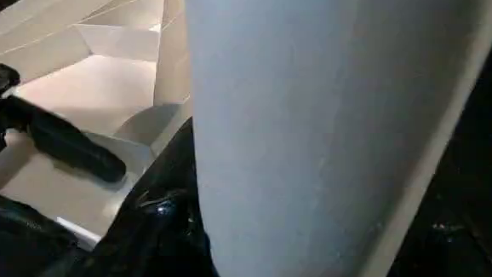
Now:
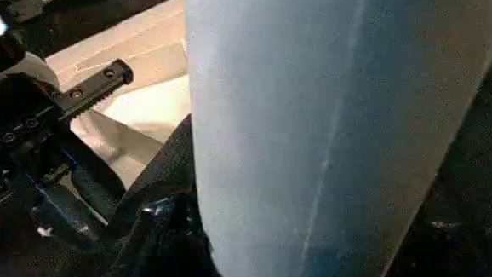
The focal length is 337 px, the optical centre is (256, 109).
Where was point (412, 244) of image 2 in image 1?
on the gripper
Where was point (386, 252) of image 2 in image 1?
on the gripper
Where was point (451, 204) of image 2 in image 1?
on the gripper
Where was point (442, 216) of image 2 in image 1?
on the gripper
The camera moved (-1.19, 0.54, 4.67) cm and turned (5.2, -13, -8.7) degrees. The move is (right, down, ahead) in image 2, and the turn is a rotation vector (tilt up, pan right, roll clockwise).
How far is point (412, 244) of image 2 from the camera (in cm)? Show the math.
Same point in image 1: it moves with the camera, so can't triangulate
Estimated depth ≈ 6.8 cm
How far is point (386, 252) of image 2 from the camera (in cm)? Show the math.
Same point in image 1: it moves with the camera, so can't triangulate
Estimated depth ≈ 6.4 cm
